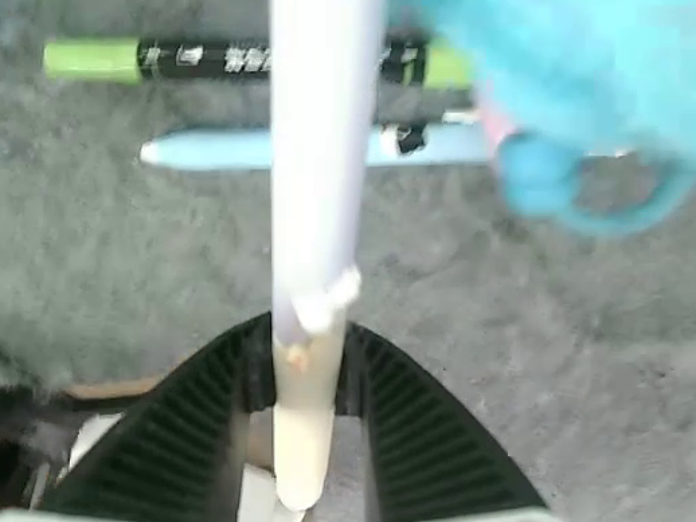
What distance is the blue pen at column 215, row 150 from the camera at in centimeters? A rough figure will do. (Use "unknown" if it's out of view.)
18 cm.

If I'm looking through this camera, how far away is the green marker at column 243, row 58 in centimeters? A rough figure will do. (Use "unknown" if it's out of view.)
16 cm.

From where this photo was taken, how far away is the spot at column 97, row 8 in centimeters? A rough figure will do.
16 cm.

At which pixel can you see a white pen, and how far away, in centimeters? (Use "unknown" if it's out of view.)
column 316, row 121, 9 cm

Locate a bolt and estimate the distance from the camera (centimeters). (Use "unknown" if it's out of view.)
unknown

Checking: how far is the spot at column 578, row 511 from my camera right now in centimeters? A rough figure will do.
28 cm.

